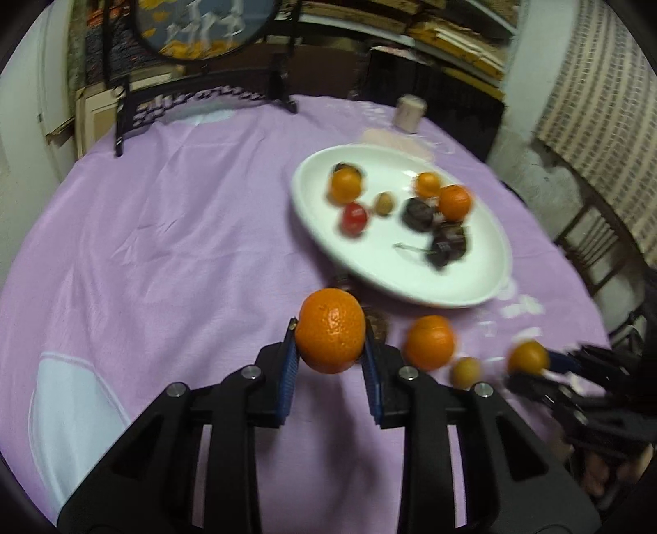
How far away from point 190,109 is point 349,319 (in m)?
0.54

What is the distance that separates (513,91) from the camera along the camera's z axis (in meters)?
1.03

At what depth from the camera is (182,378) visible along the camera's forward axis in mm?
129

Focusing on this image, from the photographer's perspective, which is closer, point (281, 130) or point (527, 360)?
point (527, 360)

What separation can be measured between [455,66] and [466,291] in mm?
1540

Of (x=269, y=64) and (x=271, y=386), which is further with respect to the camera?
(x=269, y=64)

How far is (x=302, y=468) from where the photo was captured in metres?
0.11

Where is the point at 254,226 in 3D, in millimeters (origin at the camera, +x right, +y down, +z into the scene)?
(-69, -32, 229)

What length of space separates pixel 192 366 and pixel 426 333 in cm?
15.7

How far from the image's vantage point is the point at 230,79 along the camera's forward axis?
0.40 meters

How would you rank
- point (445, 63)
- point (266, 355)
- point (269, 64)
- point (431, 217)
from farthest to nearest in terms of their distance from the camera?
1. point (445, 63)
2. point (269, 64)
3. point (431, 217)
4. point (266, 355)

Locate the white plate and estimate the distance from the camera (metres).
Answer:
[485, 283], 0.216 metres

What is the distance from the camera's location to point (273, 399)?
67 mm

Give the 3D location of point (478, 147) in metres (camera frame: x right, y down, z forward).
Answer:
(0.953, -0.718, 1.274)

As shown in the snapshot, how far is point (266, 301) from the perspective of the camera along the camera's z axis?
182 millimetres

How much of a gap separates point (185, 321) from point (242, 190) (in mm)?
158

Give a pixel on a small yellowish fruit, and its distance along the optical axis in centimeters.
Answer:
[466,371], 15.5 centimeters

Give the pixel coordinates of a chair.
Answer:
(595, 246)

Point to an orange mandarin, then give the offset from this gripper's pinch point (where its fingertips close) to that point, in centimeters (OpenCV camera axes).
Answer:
(330, 328), offset (0.1, -0.9, -3.7)

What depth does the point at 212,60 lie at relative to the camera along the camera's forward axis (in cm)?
33.4

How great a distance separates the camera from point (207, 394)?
2.76 inches
